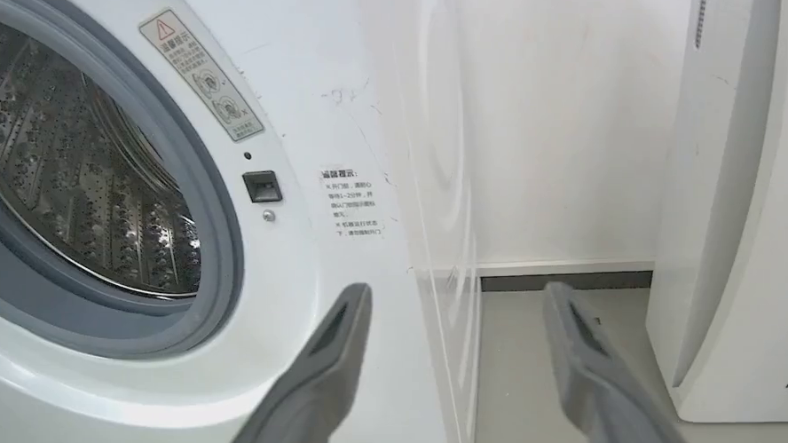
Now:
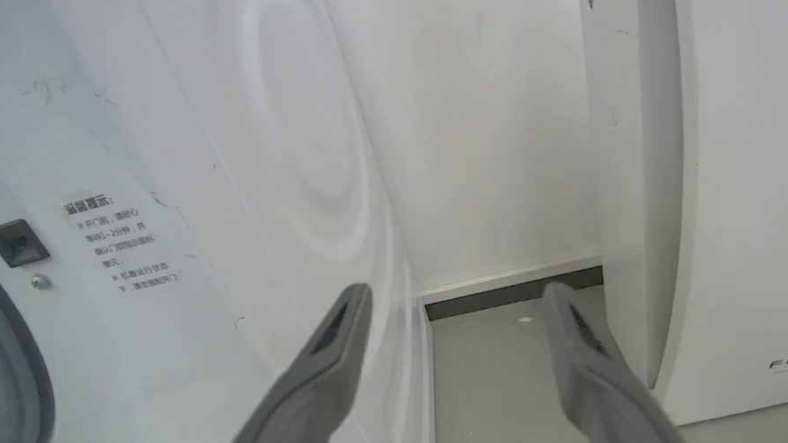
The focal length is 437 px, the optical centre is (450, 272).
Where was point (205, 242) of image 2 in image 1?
[404, 211]
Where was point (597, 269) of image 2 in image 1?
[646, 273]
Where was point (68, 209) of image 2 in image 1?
[324, 174]
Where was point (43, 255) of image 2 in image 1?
[279, 198]
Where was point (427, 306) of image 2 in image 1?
[482, 278]
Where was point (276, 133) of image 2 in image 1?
[428, 124]
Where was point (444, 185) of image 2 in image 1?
[521, 173]
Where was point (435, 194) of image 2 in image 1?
[511, 180]
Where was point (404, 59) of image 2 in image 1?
[511, 55]
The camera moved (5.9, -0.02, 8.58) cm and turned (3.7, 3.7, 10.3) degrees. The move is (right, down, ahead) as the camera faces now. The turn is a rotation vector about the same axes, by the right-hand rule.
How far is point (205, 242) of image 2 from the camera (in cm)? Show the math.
Match in image 1: (404, 211)
Lens distortion: small
Without the rotation = (404, 211) rotated by (-3.7, -3.7, -10.3) degrees = (368, 251)
Parallax in x = 368 − 205 = 163 px
Pixels from centre = 368 − 450 = -82 px
Depth = (focal length × move right − pixels from centre × move ahead) / parallax = (437 × 5.9 − (-82) × 8.58) / 163 = (2578.3 − (-703.56)) / 163 = 3281.86 / 163 = 20.1 cm
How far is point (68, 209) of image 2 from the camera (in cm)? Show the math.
Match in image 1: (324, 174)
Lens distortion: too large to triangulate
Depth by eye ≈ 18.1 cm
